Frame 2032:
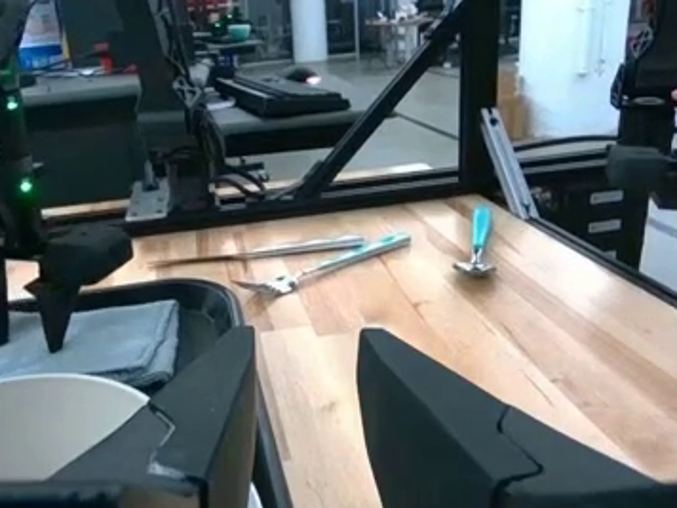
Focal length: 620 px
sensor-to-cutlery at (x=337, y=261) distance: 61.6 cm
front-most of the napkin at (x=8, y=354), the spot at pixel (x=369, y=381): The spot at pixel (x=369, y=381)
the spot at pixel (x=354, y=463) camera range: 36.5 cm
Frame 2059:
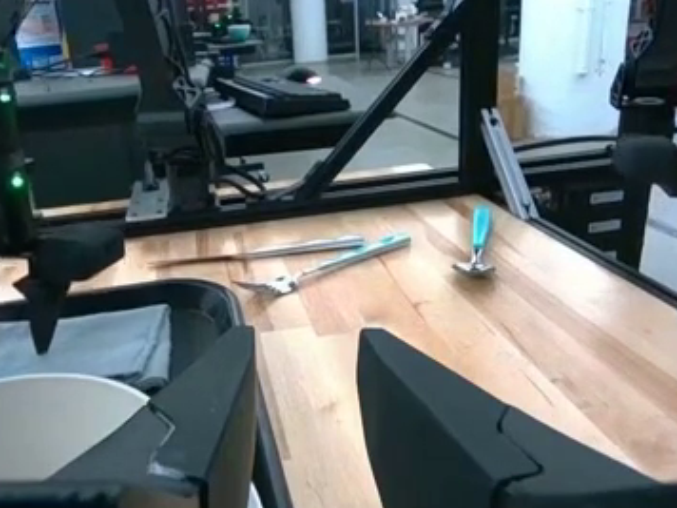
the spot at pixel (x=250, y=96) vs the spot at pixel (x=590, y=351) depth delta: 63.1 cm
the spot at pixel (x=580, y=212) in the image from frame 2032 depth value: 86.7 cm
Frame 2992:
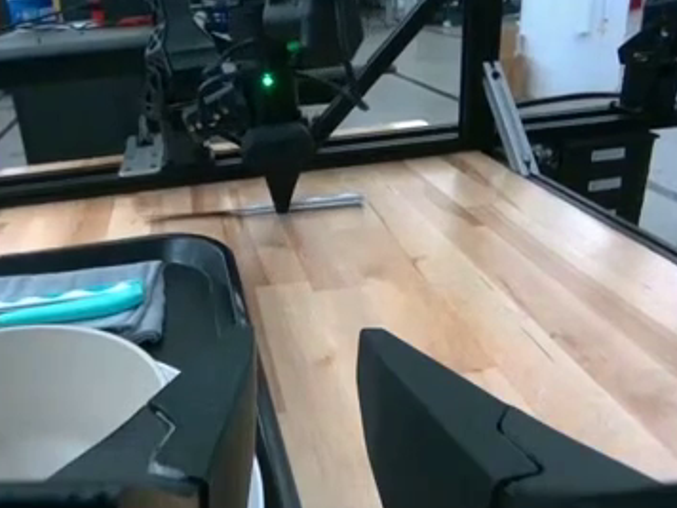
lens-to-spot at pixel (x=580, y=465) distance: 6.5 cm
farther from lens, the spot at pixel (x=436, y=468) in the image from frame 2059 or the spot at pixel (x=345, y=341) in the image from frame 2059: The spot at pixel (x=345, y=341) in the image from frame 2059
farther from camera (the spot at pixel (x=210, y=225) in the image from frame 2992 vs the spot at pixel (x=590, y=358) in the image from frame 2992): The spot at pixel (x=210, y=225) in the image from frame 2992
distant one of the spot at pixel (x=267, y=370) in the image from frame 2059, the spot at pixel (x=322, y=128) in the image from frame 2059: The spot at pixel (x=322, y=128) in the image from frame 2059
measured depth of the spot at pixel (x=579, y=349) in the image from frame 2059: 47.7 cm
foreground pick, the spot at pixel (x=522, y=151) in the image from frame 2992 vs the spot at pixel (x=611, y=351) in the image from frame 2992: The spot at pixel (x=611, y=351) in the image from frame 2992
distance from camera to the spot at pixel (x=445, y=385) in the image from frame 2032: 8.5 cm
